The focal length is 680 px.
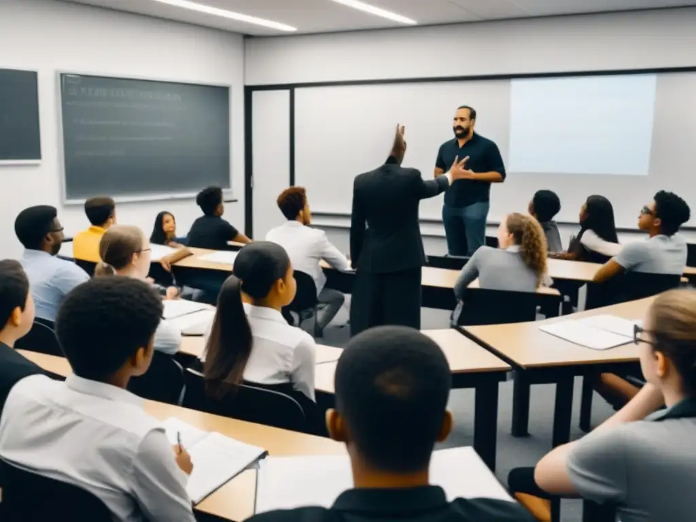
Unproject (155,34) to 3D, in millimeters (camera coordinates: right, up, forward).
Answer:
(-1946, 2289, 6832)

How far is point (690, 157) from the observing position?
6.24 m

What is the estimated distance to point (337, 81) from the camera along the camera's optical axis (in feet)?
24.9

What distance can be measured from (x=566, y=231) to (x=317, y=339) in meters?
3.14

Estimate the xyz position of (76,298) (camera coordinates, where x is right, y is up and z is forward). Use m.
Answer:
(-0.56, -0.08, 1.39)

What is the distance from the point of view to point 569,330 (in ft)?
9.70

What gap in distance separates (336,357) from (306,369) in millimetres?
529

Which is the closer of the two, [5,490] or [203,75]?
[5,490]

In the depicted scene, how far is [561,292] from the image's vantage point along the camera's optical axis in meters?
4.37

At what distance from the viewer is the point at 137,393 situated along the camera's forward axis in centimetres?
250

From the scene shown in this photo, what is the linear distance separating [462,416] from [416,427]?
117 inches

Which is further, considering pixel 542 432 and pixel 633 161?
pixel 633 161

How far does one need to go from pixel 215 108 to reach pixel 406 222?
4.68 meters

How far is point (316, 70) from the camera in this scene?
25.3 ft

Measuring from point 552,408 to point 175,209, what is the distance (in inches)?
188

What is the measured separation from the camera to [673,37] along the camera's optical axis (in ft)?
20.0

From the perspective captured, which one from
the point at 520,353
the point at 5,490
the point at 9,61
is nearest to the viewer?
the point at 5,490

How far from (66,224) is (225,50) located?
9.46ft

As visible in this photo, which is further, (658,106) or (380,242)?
(658,106)

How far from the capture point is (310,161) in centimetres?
793

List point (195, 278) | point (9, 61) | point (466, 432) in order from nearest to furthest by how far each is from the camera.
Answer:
point (466, 432)
point (195, 278)
point (9, 61)

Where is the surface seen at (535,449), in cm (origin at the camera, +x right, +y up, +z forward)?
(94, -95, 339)

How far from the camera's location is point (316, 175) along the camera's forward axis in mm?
7914
